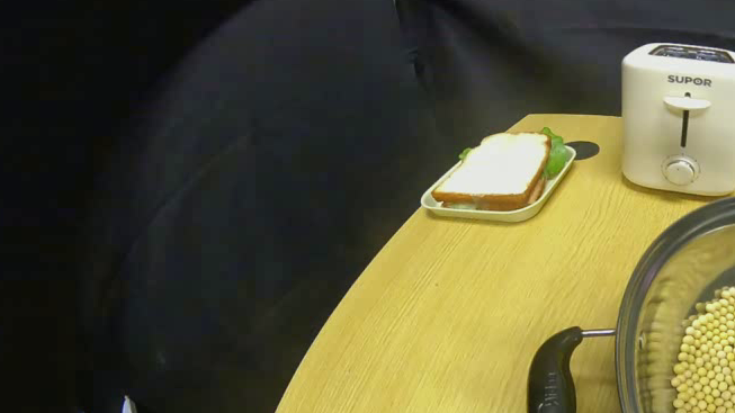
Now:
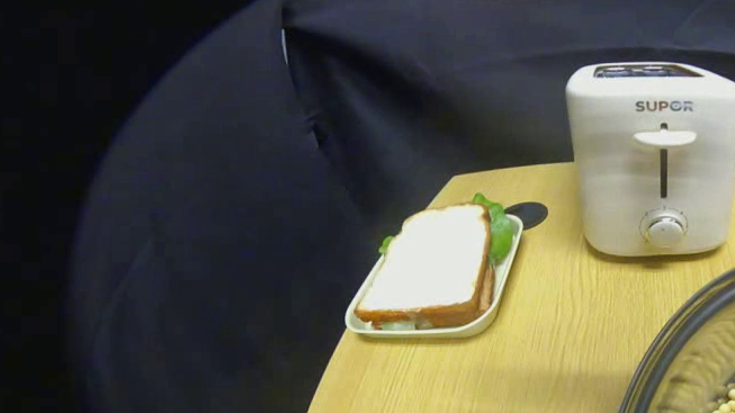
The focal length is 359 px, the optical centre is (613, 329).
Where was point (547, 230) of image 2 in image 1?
[595, 162]
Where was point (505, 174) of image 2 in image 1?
[572, 119]
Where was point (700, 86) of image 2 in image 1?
[726, 69]
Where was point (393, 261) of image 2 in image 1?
[469, 164]
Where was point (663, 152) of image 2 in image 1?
[685, 113]
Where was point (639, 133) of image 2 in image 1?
[668, 97]
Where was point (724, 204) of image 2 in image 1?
[734, 161]
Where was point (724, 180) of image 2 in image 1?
[734, 142]
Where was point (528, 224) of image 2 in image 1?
[580, 156]
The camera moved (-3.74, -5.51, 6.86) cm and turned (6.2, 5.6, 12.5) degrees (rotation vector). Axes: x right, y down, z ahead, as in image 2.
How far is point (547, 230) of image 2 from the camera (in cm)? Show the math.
Same point in image 1: (595, 162)
Lens distortion: too large to triangulate
Estimated depth ≈ 30.3 cm
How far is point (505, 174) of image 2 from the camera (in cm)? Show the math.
Same point in image 1: (572, 119)
Lens distortion: too large to triangulate
Estimated depth ≈ 40.3 cm
